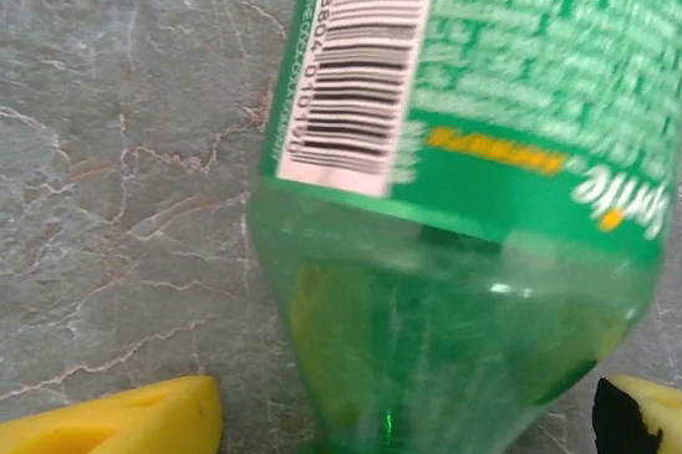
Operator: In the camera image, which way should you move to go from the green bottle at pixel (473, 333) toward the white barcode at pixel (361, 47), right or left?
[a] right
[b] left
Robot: [b]
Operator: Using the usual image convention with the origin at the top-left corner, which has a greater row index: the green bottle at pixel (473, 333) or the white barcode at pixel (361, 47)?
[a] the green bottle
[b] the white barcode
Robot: [a]
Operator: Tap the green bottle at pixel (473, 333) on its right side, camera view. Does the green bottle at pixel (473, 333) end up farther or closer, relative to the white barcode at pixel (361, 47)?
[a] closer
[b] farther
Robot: [a]
